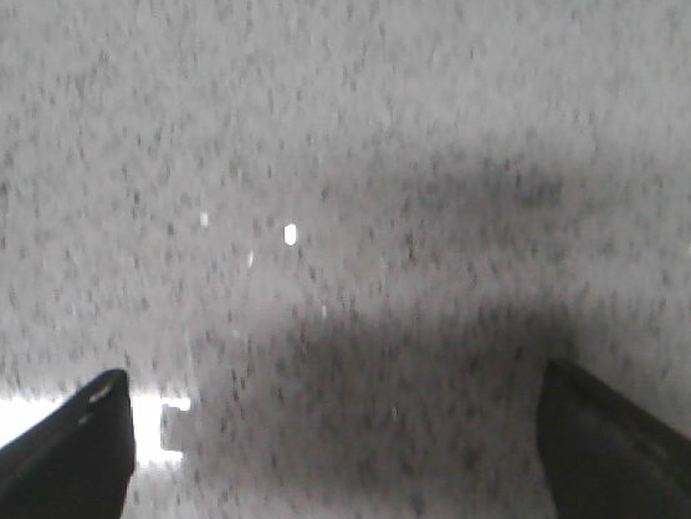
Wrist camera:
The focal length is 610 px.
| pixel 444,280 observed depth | 20.1 cm |
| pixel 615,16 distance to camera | 21.5 cm |
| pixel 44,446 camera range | 8.5 cm |
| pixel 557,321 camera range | 20.2 cm |
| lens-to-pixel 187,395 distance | 19.2 cm |
